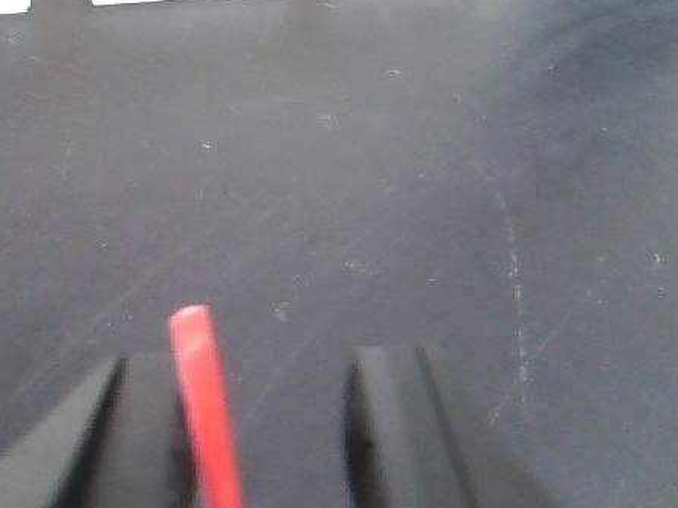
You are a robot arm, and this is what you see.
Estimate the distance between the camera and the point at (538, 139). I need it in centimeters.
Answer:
40.0
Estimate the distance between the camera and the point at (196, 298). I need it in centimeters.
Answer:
27.2
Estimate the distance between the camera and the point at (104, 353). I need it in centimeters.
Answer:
24.7
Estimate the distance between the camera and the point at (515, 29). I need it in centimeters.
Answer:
49.7
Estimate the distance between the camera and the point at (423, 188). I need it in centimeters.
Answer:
35.0
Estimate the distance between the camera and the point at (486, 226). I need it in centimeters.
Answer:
33.8
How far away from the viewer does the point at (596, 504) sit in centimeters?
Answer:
24.6
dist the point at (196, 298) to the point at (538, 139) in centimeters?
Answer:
21.5
